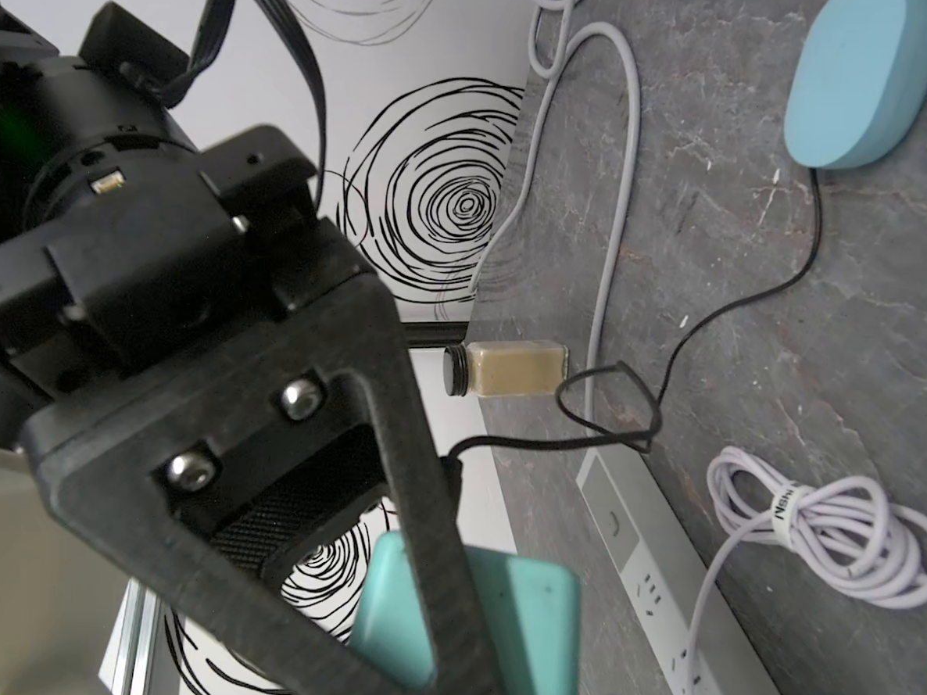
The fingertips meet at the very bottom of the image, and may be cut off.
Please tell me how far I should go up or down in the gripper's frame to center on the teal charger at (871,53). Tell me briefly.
A correction of 10.2 cm up.
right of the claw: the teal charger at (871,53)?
yes
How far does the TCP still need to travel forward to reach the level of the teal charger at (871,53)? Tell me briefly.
Something like 14.7 cm.
